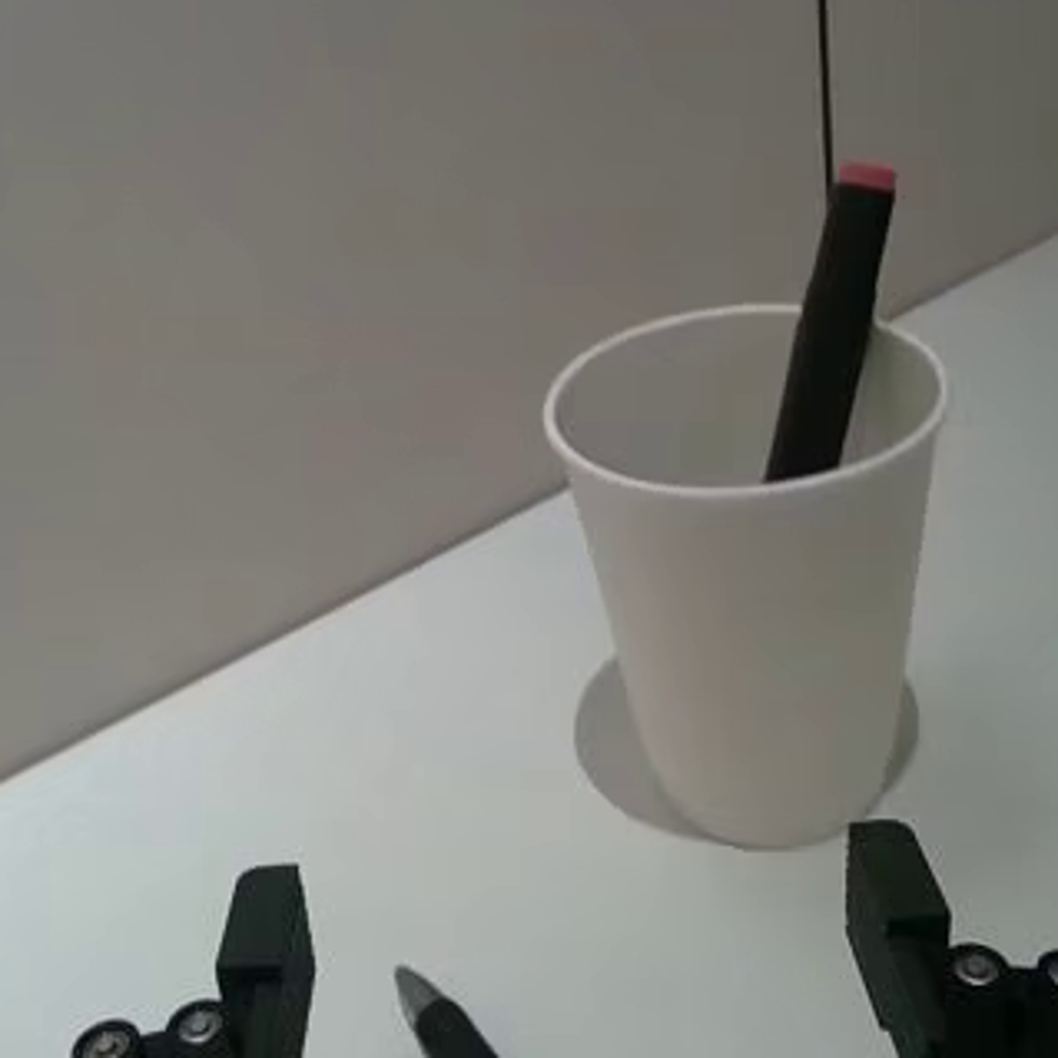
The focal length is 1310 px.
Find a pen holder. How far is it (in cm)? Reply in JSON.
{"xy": [761, 598], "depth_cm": 26.9}
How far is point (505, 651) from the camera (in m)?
0.404
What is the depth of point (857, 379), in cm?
30.1
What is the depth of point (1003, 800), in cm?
32.3
